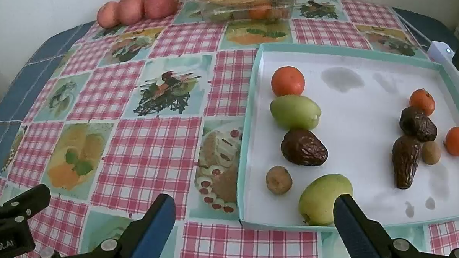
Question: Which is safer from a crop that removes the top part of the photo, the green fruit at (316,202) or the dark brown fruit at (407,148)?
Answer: the green fruit

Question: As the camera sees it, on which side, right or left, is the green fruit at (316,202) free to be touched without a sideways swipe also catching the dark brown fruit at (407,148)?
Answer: left

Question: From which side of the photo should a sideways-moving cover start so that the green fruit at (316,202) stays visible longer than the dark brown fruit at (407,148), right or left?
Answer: right

